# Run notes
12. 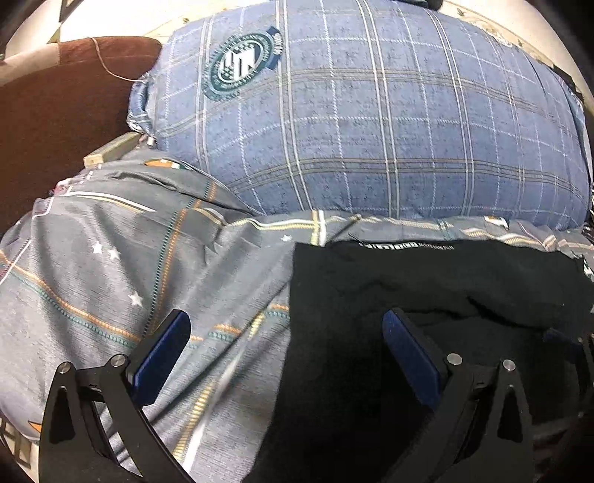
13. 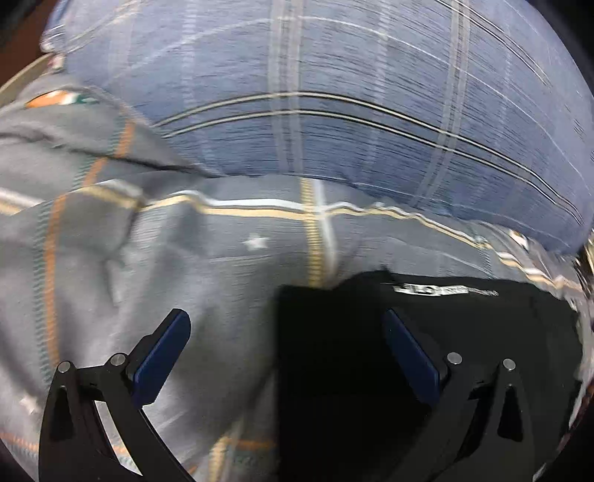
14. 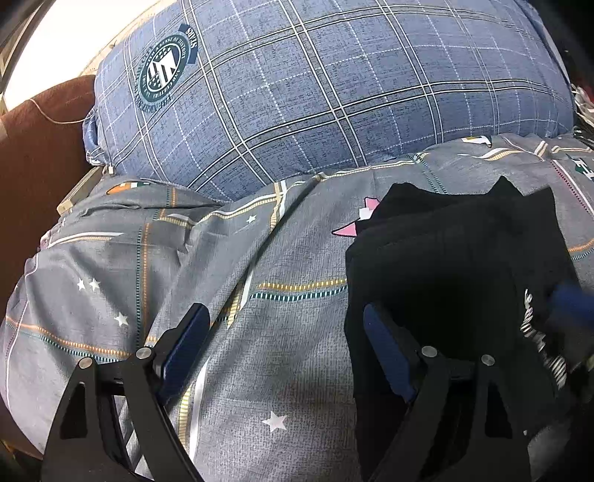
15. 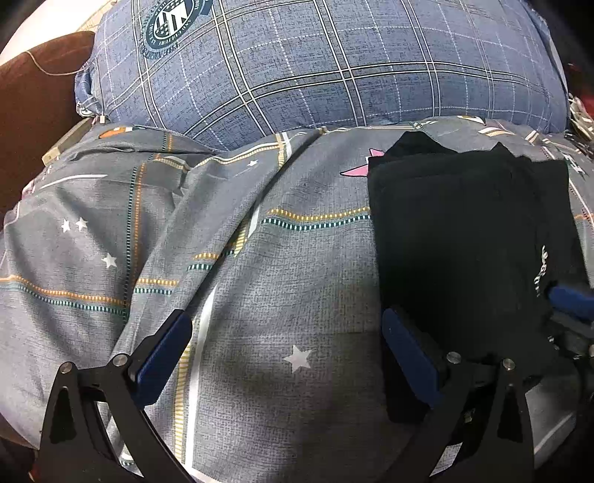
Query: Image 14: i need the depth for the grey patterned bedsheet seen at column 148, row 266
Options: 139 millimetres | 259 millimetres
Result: 259 millimetres
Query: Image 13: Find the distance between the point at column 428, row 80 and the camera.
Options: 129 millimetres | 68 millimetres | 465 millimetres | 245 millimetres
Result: 129 millimetres
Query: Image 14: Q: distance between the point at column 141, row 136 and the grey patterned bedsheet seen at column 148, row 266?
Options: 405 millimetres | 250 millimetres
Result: 250 millimetres
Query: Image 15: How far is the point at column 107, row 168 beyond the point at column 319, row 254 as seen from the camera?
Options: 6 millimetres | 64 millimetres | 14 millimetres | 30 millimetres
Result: 64 millimetres
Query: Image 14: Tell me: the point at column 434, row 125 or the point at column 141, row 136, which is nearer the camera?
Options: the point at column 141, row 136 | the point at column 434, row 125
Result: the point at column 434, row 125
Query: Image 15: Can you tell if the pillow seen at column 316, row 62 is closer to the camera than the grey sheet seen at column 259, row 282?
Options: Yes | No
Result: No
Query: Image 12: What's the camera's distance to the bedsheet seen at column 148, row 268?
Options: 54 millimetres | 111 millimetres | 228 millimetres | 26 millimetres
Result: 228 millimetres
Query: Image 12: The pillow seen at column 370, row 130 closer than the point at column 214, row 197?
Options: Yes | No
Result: Yes
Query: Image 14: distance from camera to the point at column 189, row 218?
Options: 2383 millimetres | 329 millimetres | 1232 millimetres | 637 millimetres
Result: 329 millimetres
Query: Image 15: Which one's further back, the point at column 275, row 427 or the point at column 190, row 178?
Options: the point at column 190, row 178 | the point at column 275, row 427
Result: the point at column 190, row 178
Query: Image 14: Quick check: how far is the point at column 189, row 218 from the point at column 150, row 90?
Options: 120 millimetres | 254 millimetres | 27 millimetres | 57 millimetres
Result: 254 millimetres
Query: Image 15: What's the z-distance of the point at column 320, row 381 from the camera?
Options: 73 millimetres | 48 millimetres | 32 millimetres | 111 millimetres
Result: 111 millimetres
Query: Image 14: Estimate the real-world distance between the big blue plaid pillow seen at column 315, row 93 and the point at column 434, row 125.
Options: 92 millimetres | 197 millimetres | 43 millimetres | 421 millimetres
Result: 197 millimetres
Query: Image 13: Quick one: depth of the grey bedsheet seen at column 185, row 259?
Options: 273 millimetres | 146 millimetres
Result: 146 millimetres
